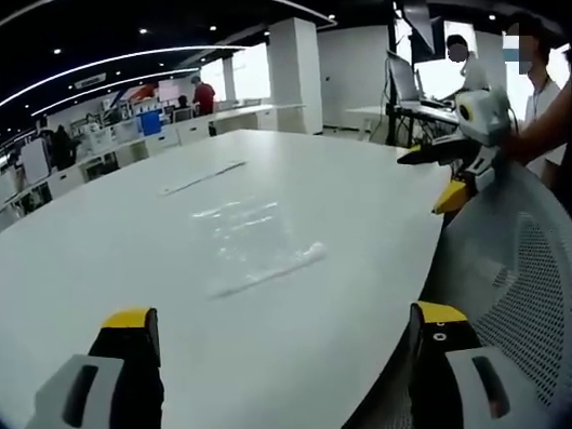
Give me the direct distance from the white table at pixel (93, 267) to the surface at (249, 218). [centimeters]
31.4 centimeters
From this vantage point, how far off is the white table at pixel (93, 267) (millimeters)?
294 millimeters
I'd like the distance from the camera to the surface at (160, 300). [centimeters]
24.8 centimeters
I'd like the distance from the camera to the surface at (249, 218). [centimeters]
41.3 centimeters
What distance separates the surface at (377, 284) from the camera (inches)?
10.0 inches
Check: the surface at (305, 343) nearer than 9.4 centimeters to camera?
nope
